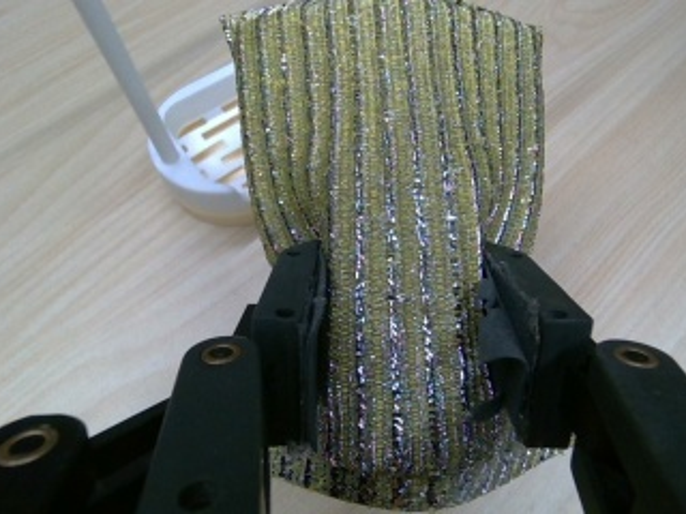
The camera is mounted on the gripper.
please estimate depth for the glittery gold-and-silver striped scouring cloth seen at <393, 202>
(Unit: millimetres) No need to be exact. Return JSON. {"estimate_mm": 96}
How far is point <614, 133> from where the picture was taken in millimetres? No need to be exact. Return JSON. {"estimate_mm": 228}
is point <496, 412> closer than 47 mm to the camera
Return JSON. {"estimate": false}
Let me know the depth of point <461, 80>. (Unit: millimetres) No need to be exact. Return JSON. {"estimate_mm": 110}
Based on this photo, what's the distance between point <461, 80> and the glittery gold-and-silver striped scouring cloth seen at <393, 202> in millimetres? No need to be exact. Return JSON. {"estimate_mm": 39}
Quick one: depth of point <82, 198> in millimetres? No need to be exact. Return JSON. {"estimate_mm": 221}
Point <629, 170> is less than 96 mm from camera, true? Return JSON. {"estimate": false}
